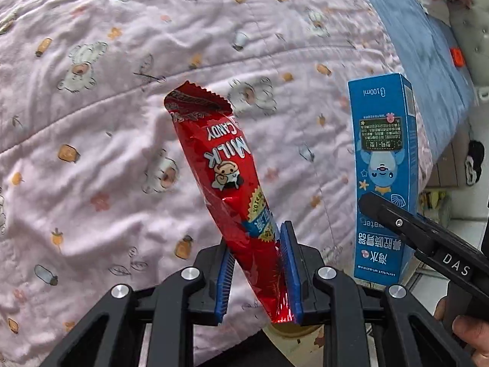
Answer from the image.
In reality, the red wrapper is 0.02 metres wide.
The z-distance from the camera to the tall blue carton is 0.15 metres.
The straight-line distance between the red wrapper seen at x=211, y=138 and the tall blue carton seen at x=383, y=107 is 0.13 metres.
Looking through the camera, the red wrapper is about 0.08 metres away.
